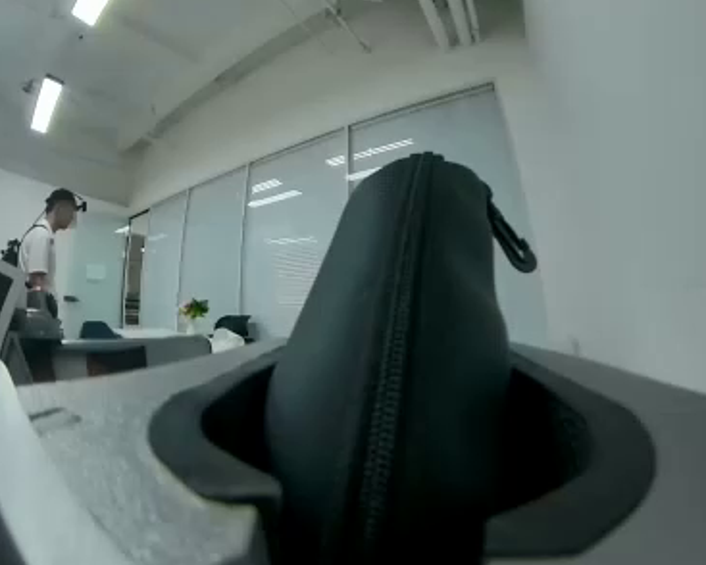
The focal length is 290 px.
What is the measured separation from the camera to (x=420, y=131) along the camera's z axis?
5.334ft

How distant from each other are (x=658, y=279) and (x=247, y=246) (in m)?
2.550

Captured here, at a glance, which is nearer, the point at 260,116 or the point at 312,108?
the point at 312,108

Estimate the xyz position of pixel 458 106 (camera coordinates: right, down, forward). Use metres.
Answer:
(0.642, -1.064, 1.486)

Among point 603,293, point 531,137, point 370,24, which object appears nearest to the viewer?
point 603,293

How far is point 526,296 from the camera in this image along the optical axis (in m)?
1.315

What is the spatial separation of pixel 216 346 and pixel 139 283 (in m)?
2.793

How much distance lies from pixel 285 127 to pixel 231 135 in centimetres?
80.8

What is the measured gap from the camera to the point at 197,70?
7.749 feet

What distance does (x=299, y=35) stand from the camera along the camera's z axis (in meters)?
2.136

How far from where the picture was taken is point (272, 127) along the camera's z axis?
7.628 feet

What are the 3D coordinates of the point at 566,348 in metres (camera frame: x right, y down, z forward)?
(0.979, 0.368, 1.196)

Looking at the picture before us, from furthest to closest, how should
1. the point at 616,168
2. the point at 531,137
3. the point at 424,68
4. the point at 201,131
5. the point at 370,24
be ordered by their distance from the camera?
the point at 201,131, the point at 370,24, the point at 424,68, the point at 531,137, the point at 616,168

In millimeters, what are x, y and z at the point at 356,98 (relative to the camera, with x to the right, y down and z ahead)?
(-5, -1331, 1859)

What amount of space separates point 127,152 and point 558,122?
19.454 feet

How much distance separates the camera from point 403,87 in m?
1.658

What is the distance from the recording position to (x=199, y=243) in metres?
2.863

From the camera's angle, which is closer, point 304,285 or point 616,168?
point 616,168

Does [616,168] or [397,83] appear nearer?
[616,168]

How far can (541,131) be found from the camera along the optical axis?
1.213 meters

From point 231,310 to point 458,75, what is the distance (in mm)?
2521

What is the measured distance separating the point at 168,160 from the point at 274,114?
211.6cm

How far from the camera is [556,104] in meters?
1.060
